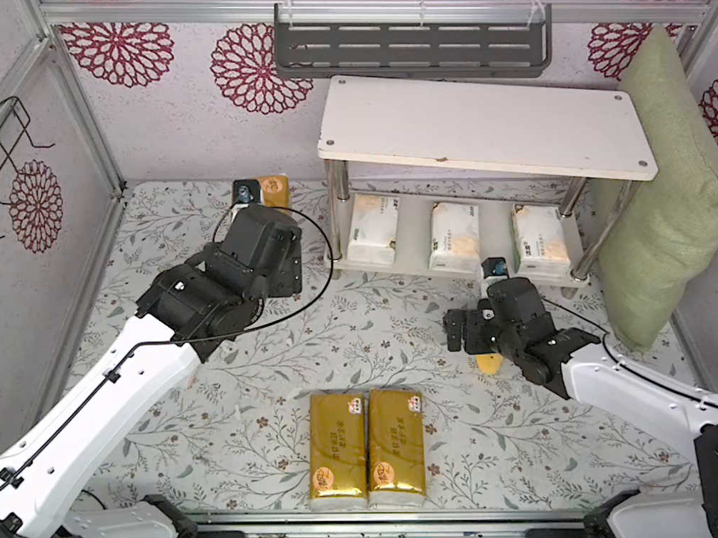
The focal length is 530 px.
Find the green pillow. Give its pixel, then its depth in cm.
(662, 229), 77.6 cm
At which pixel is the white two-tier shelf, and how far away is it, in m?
(584, 133), 0.826 m
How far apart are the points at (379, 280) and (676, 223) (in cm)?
52.4
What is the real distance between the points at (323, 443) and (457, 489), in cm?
22.3
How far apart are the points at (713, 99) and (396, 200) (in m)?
0.610
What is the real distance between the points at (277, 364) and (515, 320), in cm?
44.2
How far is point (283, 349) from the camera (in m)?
0.974
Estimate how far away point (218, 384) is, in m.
0.930
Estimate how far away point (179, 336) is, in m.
0.463
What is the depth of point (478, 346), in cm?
81.6
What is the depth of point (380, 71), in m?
0.949
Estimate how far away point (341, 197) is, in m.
1.120
